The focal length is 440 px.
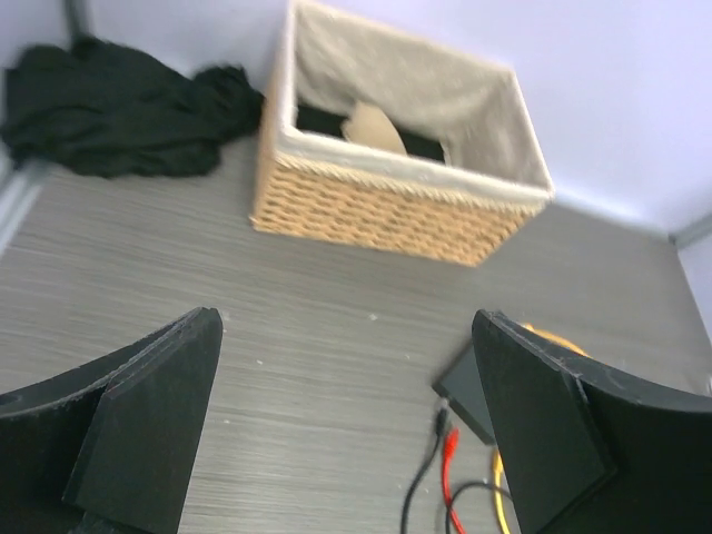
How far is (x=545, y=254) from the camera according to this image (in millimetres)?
750

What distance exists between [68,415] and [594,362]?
0.345 feet

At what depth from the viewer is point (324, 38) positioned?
23.22 inches

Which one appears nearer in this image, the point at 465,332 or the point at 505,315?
the point at 465,332

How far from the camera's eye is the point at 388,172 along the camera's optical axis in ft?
1.59

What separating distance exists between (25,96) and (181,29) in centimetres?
24.0

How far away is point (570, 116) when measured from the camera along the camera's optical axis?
2.362ft

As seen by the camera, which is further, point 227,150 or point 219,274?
point 227,150

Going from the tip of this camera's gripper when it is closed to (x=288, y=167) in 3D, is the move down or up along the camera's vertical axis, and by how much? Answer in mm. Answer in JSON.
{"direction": "up", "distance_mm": 128}

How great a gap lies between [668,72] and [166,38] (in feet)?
2.47

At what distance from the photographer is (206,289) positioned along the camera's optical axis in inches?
20.31

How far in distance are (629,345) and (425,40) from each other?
0.58 metres

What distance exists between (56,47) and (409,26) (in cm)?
46.7

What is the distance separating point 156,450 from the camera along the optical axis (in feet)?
0.33

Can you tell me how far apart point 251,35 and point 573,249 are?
2.109 feet

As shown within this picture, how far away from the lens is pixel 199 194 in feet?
1.89

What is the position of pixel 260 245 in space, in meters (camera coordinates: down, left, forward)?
(-0.031, 0.125, 0.569)

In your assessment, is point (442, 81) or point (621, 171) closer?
point (442, 81)

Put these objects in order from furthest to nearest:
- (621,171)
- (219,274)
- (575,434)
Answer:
(621,171) > (219,274) > (575,434)

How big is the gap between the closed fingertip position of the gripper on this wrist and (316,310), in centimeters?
40.6

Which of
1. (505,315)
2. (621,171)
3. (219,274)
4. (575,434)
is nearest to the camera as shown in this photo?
(575,434)

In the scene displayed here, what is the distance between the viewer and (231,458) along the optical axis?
0.44 m

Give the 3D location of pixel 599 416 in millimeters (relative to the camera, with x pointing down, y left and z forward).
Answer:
(26, -42, 75)

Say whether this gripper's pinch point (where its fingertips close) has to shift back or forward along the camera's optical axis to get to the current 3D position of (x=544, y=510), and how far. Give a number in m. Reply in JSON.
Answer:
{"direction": "back", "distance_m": 0.053}

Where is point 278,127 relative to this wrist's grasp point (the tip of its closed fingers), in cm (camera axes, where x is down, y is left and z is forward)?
(-16.0, 7.5, 28.7)

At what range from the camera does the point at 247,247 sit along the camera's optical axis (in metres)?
0.56

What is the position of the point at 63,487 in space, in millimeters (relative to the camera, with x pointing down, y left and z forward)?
(35, 47, 69)
